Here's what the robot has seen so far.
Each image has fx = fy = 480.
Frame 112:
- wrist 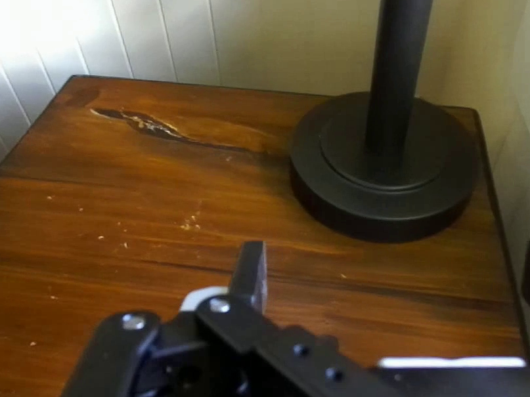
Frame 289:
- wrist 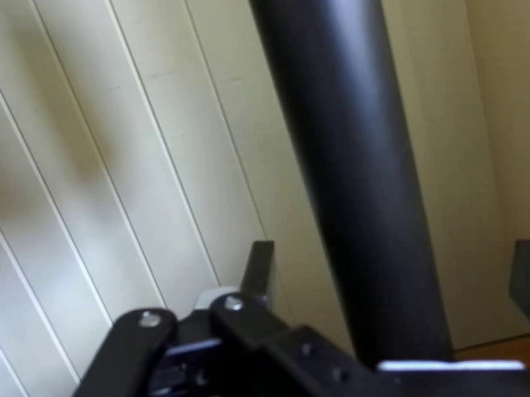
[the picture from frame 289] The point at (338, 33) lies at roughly 11.7cm from the camera.
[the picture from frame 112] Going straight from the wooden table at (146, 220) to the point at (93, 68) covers 63.8cm.
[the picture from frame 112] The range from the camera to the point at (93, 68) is 90.4cm.
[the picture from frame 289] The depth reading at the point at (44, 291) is 67.6cm.
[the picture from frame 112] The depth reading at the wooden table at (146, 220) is 36.3cm.
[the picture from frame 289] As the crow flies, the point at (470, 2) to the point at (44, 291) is 64.5cm.
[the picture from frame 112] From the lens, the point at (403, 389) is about 8.2cm away.
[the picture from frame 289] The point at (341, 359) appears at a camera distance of 8.9cm.
